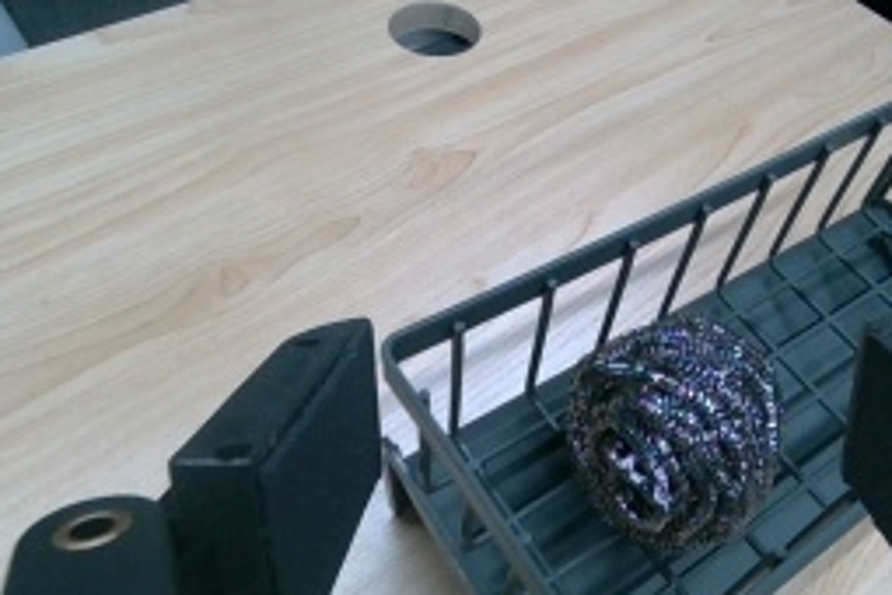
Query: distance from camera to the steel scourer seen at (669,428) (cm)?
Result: 17.5 cm.
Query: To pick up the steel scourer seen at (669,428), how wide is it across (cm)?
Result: 5.3 cm.
